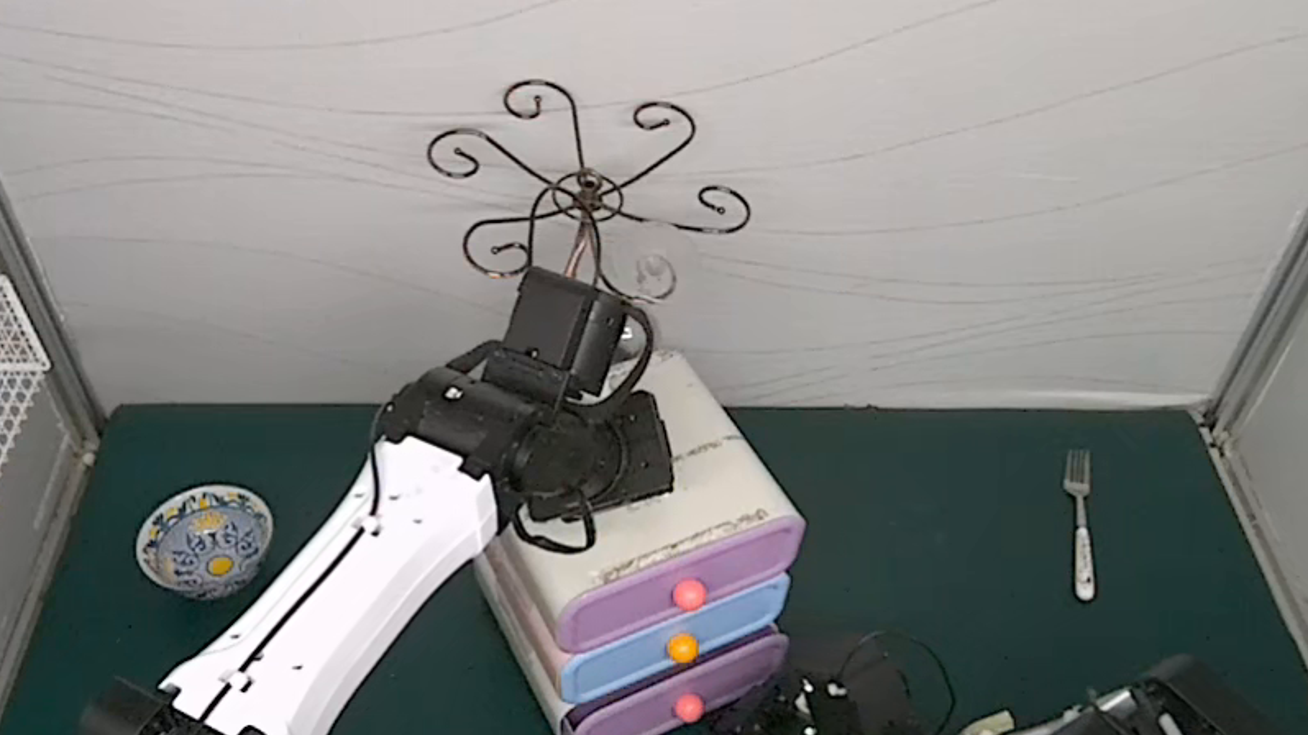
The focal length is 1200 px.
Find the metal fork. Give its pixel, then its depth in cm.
(1079, 460), 119.8 cm
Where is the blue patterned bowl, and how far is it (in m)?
(187, 535), 1.095 m
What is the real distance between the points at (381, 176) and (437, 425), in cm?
52.3
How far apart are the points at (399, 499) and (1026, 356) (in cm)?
85.0
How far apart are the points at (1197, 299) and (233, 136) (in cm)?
91.1
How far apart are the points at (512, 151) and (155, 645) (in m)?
0.53
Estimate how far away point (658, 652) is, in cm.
91.2
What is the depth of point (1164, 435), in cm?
125.4
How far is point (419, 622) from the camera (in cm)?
59.5
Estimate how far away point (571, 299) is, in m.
0.66
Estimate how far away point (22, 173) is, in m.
1.03
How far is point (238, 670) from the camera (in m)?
0.51
